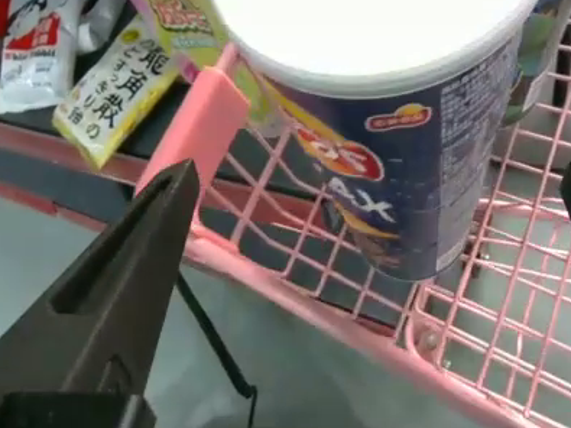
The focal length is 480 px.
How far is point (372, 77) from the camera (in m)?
0.081
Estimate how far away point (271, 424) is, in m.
0.871
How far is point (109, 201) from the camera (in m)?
1.039
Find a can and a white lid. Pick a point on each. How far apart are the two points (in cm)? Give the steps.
Can: at (375, 39), depth ≈ 8.2 cm
White lid: at (365, 12), depth ≈ 8.4 cm
Gap across the image ≈ 0.6 cm
Depth gap = 8.4 - 8.2 = 0.2 cm
Total distance = √(gap across the image² + depth gap²) = √(0.6² + 0.2²) = 0.6 cm
